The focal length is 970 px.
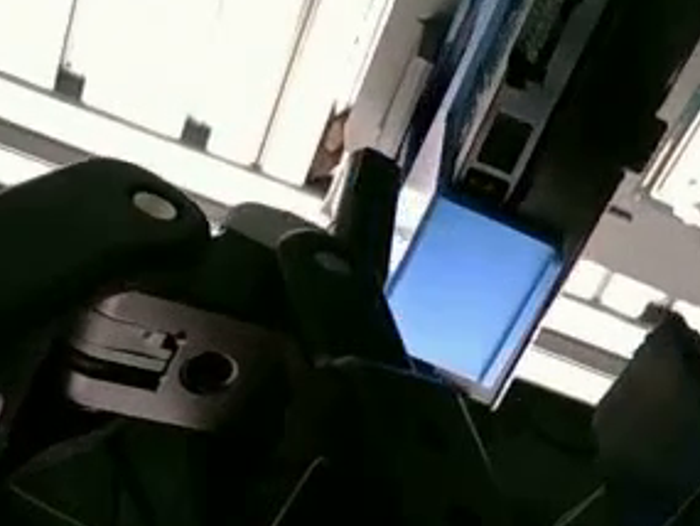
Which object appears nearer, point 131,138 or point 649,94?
point 649,94

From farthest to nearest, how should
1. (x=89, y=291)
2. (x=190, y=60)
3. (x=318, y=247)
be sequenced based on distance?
(x=190, y=60) → (x=318, y=247) → (x=89, y=291)

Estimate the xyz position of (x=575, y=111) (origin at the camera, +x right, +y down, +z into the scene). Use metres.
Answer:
(0.032, -0.021, 0.135)

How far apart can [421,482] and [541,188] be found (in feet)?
0.228

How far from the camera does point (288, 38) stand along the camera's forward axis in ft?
0.966

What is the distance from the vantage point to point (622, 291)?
0.317 meters

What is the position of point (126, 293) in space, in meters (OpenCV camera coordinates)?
(-0.022, 0.003, 0.099)

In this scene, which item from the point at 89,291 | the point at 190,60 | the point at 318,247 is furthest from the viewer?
the point at 190,60

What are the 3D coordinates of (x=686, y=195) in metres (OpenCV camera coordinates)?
(0.099, -0.020, 0.280)

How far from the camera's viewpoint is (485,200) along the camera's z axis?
142mm

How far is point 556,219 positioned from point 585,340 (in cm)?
19.5

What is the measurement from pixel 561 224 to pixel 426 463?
67 mm

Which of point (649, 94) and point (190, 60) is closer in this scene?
point (649, 94)

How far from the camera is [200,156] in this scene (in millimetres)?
313

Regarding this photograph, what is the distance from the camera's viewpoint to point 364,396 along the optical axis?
9.0cm

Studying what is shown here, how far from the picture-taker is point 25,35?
0.303 m

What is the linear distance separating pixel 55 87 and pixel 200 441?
0.747 feet

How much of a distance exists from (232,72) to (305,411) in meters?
0.217

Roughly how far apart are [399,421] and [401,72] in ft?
0.687

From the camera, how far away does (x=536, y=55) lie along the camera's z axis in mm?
134

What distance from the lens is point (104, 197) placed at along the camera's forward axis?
10.5cm

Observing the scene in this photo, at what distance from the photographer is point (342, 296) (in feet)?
0.366

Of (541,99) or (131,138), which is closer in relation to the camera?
(541,99)
